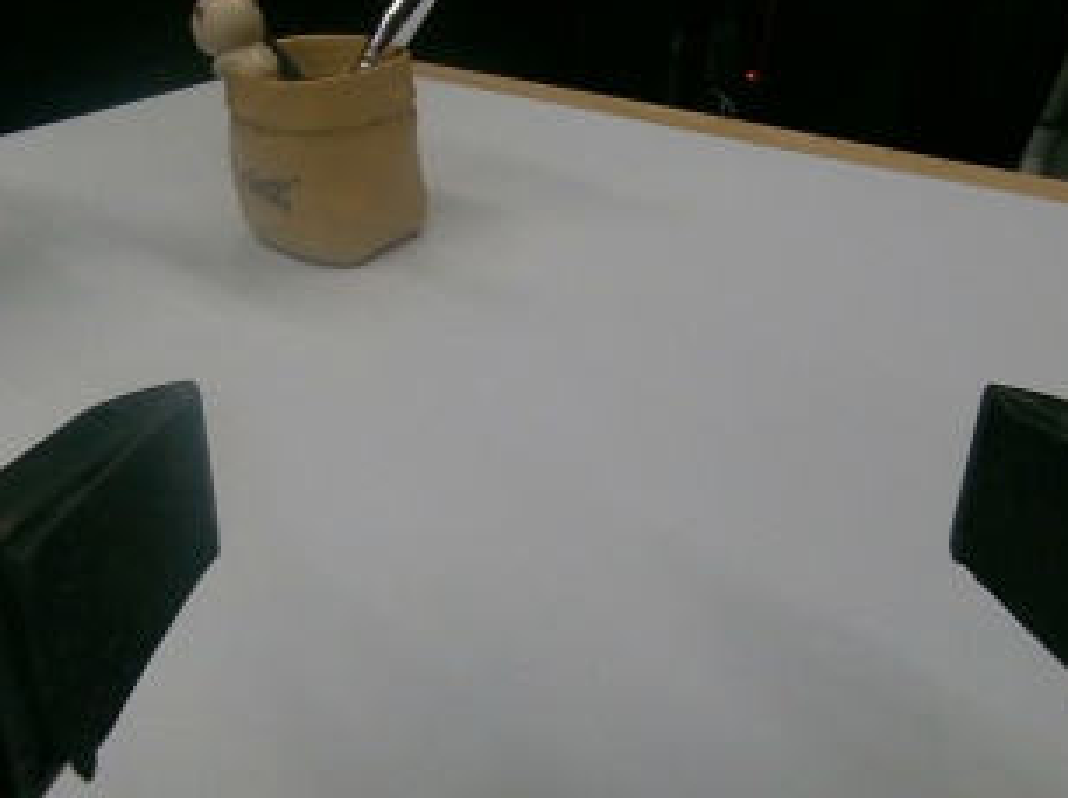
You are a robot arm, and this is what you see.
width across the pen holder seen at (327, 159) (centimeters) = 8
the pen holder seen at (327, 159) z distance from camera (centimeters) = 29
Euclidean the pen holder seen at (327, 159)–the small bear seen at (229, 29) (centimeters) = 6
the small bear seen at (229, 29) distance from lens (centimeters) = 29
